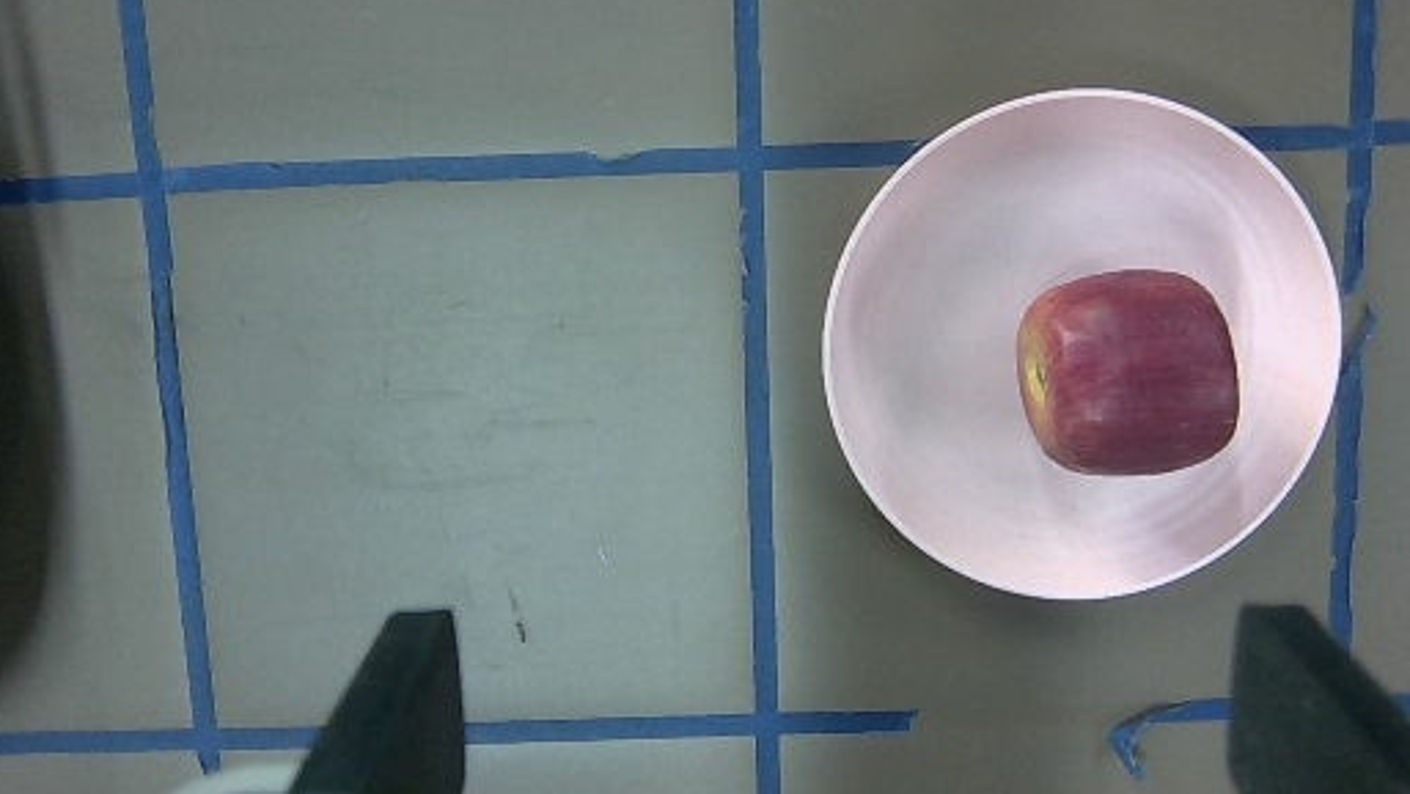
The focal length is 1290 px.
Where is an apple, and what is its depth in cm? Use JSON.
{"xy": [1133, 372], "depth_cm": 43.4}
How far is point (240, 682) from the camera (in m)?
0.54
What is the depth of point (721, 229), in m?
0.51
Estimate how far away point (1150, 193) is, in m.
0.50
